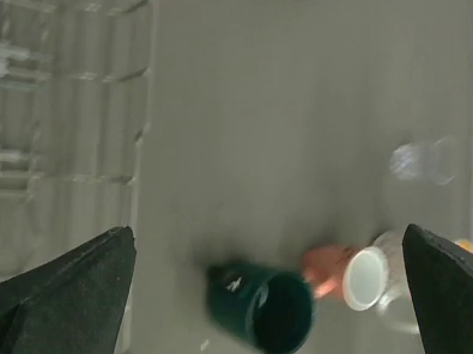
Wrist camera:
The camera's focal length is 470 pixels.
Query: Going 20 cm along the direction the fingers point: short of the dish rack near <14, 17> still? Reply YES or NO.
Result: YES.
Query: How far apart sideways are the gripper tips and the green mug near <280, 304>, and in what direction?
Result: Right: 1.5 cm.
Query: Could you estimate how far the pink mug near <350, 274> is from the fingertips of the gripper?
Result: Roughly 39.2 cm.
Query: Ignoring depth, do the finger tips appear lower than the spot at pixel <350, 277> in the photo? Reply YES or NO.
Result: NO.
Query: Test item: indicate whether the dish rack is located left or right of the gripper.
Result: Left.
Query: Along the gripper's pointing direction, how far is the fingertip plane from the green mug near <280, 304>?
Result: Roughly 14.3 cm.
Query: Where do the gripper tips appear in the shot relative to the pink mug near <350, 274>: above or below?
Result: Above.
